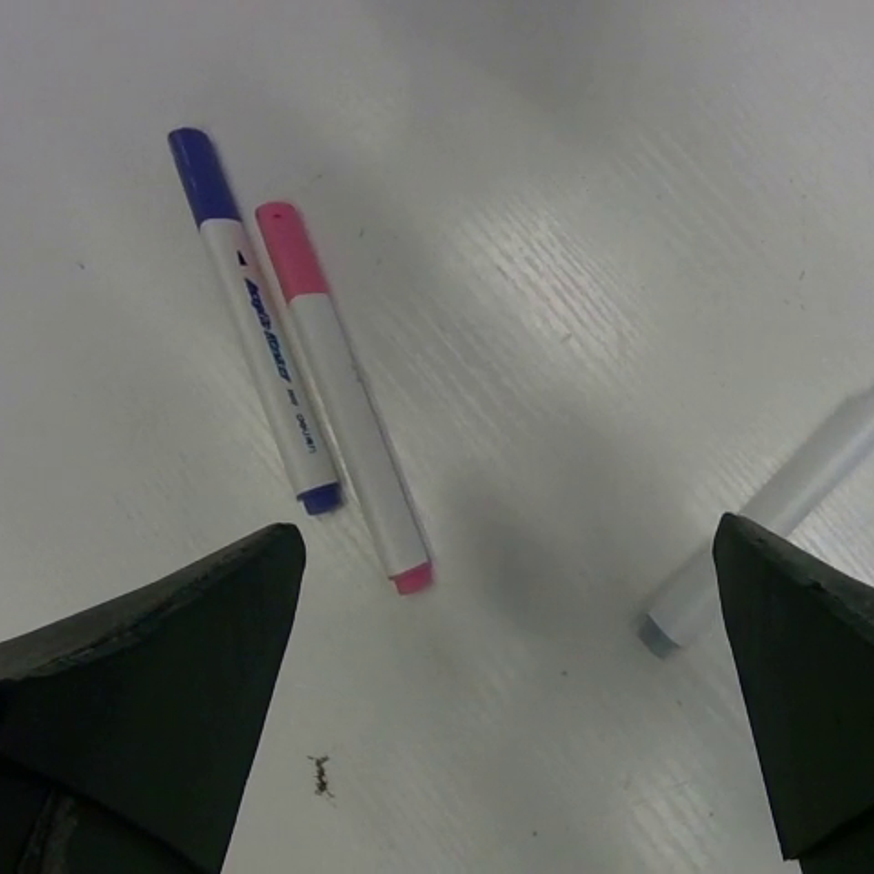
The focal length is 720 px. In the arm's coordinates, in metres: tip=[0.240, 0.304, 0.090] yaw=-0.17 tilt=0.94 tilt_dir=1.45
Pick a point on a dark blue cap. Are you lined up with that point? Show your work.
Dark blue cap: pixel (197, 162)
Spot straight below the gripper: (532, 521)
Gap right in the image: about -0.098 m
Gap up in the image: about 0.108 m
Image right, in the arm's axes = (cos(yaw), sin(yaw)) = (cos(-0.17), sin(-0.17)) = (0.986, -0.169)
Image up, in the arm's axes = (-sin(yaw), cos(yaw)) = (0.169, 0.986)
Move = gap right * image right + gap up * image up = -0.098 * (0.986, -0.169) + 0.108 * (0.169, 0.986) = (-0.078, 0.123) m
New position = tip + move = (0.240, 0.304) + (-0.078, 0.123) = (0.162, 0.427) m
Length of the move = sqrt((-0.078)^2 + 0.123^2) = 0.146 m
Lined up (within 0.02 m)? 0.146 >= 0.02, so no
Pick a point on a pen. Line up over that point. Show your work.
Pen: pixel (303, 450)
Spot straight below the gripper: (532, 521)
Gap right in the image: about -0.067 m
Gap up in the image: about 0.021 m
Image right, in the arm's axes = (cos(yaw), sin(yaw)) = (cos(-0.17), sin(-0.17)) = (0.986, -0.169)
Image up, in the arm's axes = (-sin(yaw), cos(yaw)) = (0.169, 0.986)
Move = gap right * image right + gap up * image up = -0.067 * (0.986, -0.169) + 0.021 * (0.169, 0.986) = (-0.063, 0.032) m
New position = tip + move = (0.240, 0.304) + (-0.063, 0.032) = (0.177, 0.336) m
Length of the move = sqrt((-0.063)^2 + 0.032^2) = 0.071 m
Already lined up (within 0.02 m)? 0.071 >= 0.02, so no
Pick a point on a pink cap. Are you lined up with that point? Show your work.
Pink cap: pixel (279, 219)
Spot straight below the gripper: (532, 521)
Gap right in the image: about -0.072 m
Gap up in the image: about 0.090 m
Image right, in the arm's axes = (cos(yaw), sin(yaw)) = (cos(-0.17), sin(-0.17)) = (0.986, -0.169)
Image up, in the arm's axes = (-sin(yaw), cos(yaw)) = (0.169, 0.986)
Move = gap right * image right + gap up * image up = -0.072 * (0.986, -0.169) + 0.090 * (0.169, 0.986) = (-0.056, 0.101) m
New position = tip + move = (0.240, 0.304) + (-0.056, 0.101) = (0.184, 0.405) m
Length of the move = sqrt((-0.056)^2 + 0.101^2) = 0.115 m
Lined up (within 0.02 m)? 0.115 >= 0.02, so no
